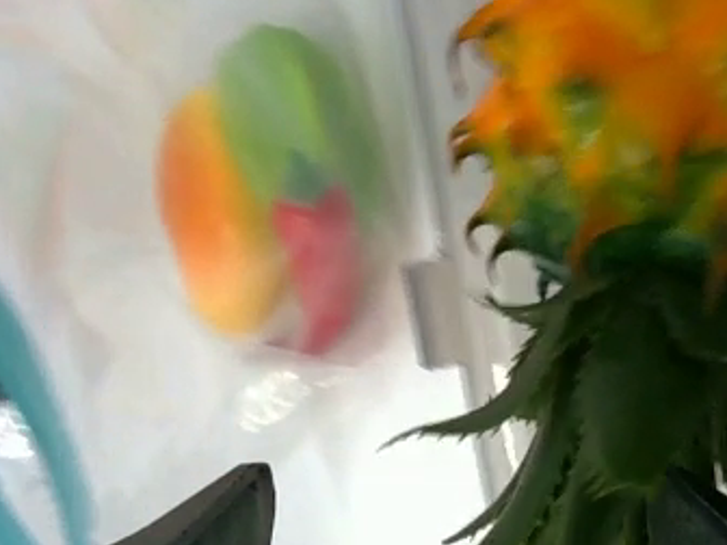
[INFO] viewer distance to the point at column 139, row 7 (m): 0.49
[INFO] depth reading for the point at column 548, row 137 (m): 0.15
[INFO] the point at column 611, row 59 distance from lens (m): 0.14
